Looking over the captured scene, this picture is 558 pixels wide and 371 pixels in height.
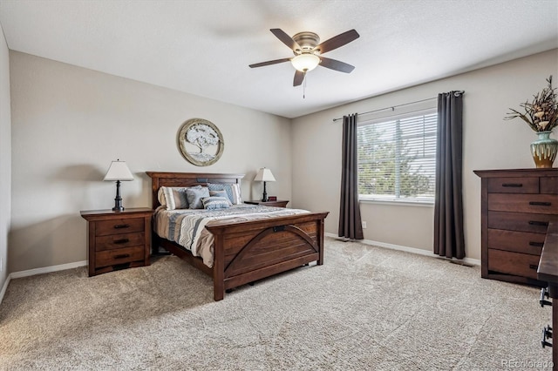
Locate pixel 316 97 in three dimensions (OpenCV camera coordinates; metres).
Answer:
(0.65, -1.56, 4.53)

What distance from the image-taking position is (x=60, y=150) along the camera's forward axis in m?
3.24

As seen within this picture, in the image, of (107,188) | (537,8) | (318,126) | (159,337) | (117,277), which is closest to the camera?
(159,337)

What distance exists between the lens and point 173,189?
391 centimetres

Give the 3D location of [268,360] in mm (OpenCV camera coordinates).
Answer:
(-61, 1072, 1574)

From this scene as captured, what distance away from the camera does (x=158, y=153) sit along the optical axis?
406 cm

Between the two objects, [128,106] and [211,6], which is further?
[128,106]

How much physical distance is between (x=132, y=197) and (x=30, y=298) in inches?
65.7

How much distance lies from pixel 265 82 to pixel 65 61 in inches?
101

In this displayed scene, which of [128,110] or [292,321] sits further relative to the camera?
[128,110]

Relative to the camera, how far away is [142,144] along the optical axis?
3.90 meters

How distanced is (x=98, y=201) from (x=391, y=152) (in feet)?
14.9

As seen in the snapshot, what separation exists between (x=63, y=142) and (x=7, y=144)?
0.57 m

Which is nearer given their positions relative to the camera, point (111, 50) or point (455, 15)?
point (455, 15)

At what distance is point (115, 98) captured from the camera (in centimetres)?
365

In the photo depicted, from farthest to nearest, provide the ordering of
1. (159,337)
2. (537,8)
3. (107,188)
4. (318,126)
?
(318,126), (107,188), (537,8), (159,337)

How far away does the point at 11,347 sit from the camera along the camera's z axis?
66.4 inches

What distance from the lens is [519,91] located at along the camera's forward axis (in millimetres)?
3125

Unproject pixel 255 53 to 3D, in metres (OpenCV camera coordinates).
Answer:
(-0.27, -1.56, 3.03)

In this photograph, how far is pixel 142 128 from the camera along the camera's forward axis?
12.8ft

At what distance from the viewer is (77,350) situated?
166 cm

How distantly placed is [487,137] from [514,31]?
1.25m

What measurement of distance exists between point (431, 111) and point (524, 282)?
2.47 m
